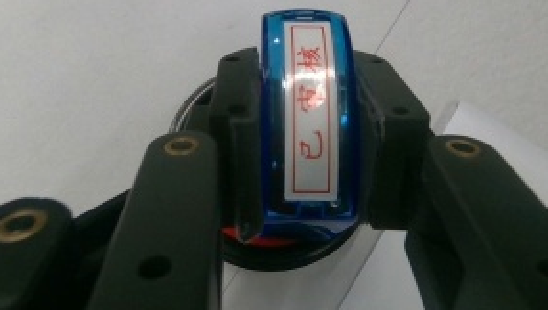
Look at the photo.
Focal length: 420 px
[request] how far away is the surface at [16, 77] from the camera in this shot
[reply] 5.9 inches
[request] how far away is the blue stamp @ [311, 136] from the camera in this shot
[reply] 3.8 inches
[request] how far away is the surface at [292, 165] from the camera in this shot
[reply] 3.8 inches
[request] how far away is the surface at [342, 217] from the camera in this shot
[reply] 3.9 inches
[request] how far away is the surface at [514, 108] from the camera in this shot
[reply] 6.2 inches
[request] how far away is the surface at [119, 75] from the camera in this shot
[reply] 5.9 inches
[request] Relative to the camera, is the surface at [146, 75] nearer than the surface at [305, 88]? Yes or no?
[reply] no
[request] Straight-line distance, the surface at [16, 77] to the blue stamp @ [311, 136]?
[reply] 4.7 inches
